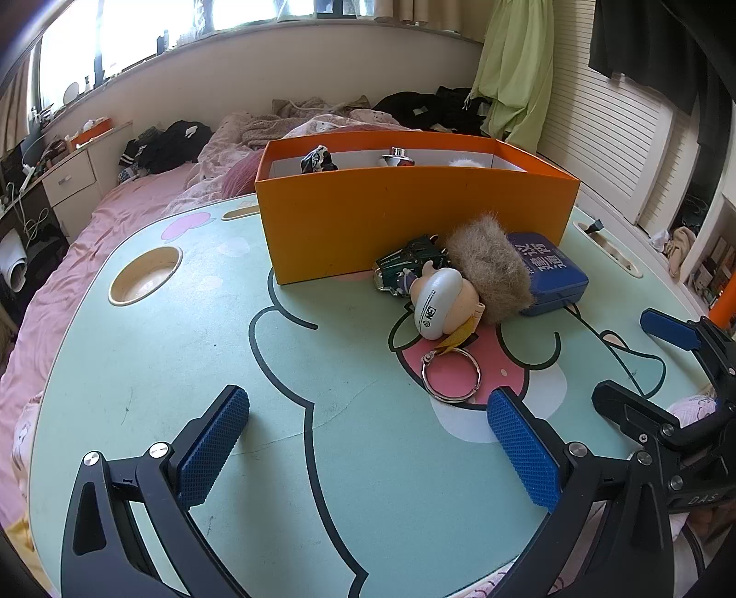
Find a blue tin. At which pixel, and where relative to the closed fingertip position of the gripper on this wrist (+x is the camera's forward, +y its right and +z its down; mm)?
[548, 276], offset (17, 112, -54)

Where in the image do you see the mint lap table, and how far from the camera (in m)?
[184,350], 0.134 m

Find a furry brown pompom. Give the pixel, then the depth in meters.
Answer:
(490, 272), 0.126 meters

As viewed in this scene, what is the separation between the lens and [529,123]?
29.60 inches

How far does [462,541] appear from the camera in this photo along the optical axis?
7.3 cm

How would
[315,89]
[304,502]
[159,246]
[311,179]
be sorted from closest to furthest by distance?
1. [304,502]
2. [311,179]
3. [159,246]
4. [315,89]

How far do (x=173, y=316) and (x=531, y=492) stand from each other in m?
0.205

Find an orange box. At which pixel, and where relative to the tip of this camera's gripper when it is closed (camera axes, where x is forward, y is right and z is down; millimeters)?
[414, 216], offset (30, 29, -89)

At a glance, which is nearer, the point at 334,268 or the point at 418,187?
the point at 418,187

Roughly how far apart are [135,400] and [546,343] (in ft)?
0.759

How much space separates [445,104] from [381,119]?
377 millimetres

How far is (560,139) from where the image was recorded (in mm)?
750

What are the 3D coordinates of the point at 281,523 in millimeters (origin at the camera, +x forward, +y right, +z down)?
(79, -31, 79)

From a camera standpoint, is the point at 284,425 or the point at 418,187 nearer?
the point at 284,425

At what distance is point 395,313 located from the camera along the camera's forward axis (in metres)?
0.155

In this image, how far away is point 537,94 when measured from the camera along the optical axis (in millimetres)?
666

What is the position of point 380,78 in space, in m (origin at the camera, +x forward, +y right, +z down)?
(1.025, 0.066, -1.101)

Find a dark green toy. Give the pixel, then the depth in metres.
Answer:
[412, 260], 0.154 metres

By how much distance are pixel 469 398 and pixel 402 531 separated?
6.5 centimetres

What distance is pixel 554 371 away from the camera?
12.5cm

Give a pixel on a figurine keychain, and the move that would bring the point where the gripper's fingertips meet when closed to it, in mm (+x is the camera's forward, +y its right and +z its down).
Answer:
(439, 304), offset (-8, 33, -37)

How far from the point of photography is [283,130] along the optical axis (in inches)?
34.82

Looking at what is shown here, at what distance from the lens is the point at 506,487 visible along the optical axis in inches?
3.42
